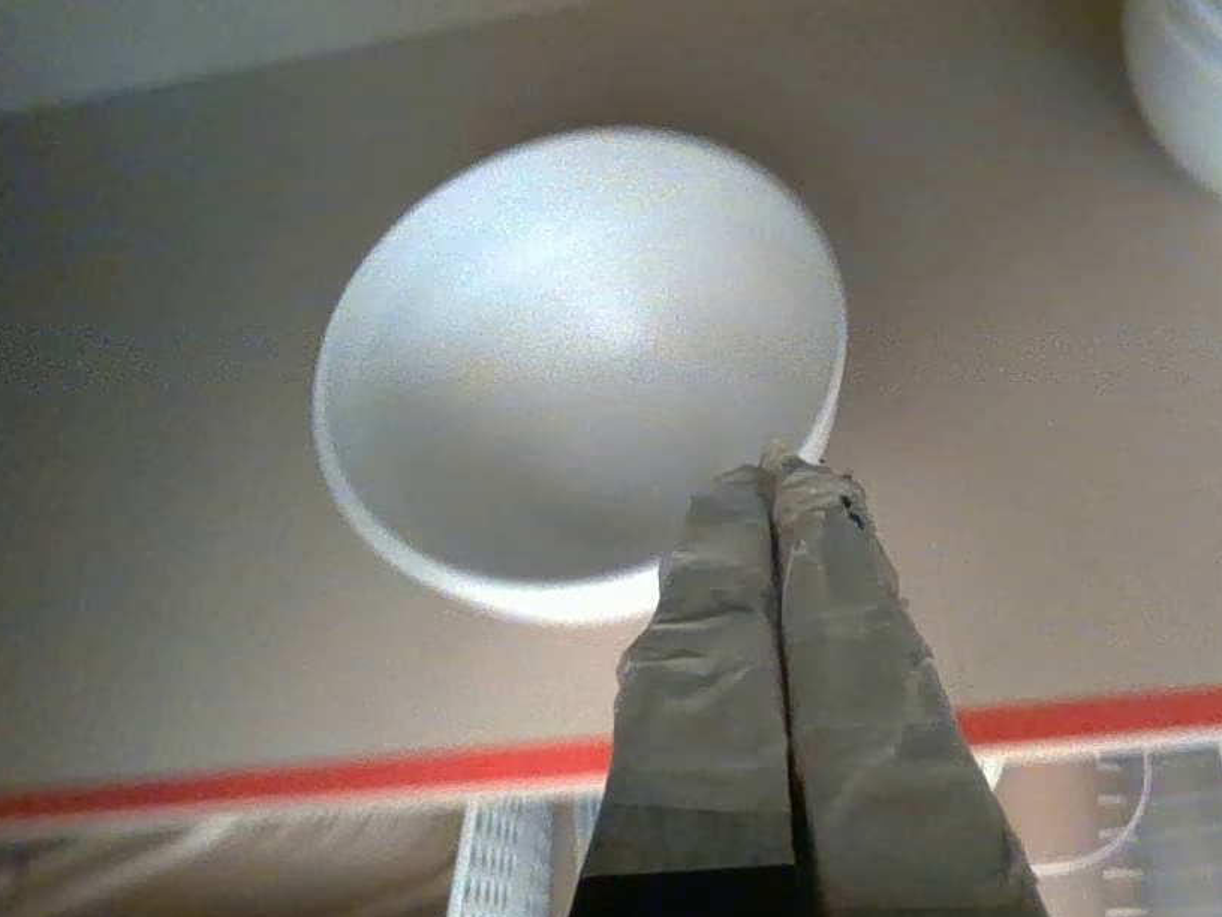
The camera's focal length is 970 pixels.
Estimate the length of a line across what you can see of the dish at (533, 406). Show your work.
True span ≈ 12.5 cm
Endpoints: (373, 551), (780, 183)
Span in pixels = √((780 − 373)² + (551 − 183)²) = 549 px
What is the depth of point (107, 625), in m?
0.275
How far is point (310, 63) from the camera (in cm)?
36.0
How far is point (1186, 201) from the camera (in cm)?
27.4
